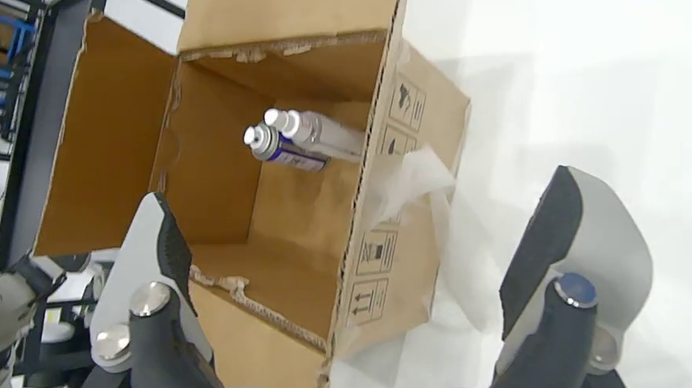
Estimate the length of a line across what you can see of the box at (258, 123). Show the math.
Real size ≈ 40.1 cm
Edge pixels: (72, 83), (457, 166)
Apparent size = √((457 − 72)² + (166 − 83)²) = 394 px
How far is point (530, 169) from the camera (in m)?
0.360
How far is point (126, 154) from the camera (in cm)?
42.2
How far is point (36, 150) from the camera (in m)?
0.748
